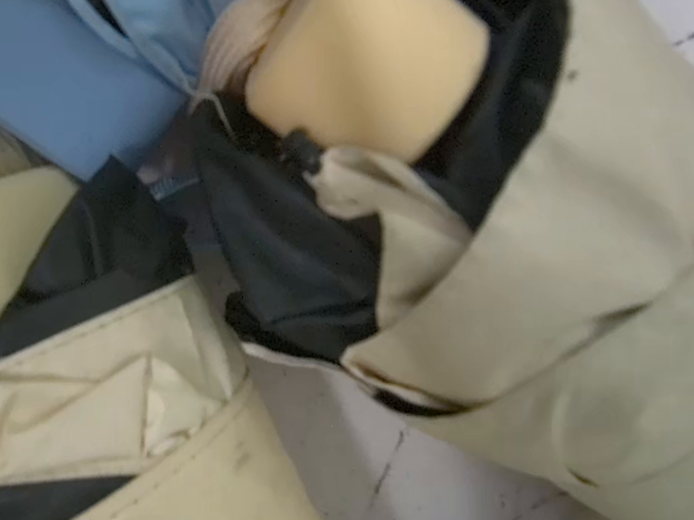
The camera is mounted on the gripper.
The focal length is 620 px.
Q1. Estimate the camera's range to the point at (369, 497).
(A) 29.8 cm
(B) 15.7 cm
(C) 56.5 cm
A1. (B)

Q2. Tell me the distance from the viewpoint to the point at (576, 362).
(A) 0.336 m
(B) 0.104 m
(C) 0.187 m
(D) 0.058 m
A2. (B)

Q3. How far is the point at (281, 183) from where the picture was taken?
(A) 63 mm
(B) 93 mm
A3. (B)

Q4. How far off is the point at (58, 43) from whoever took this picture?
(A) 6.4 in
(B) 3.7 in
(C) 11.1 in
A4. (B)

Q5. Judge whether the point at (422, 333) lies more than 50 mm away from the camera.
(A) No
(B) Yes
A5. (B)

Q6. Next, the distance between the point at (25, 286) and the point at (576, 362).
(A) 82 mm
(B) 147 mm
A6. (A)

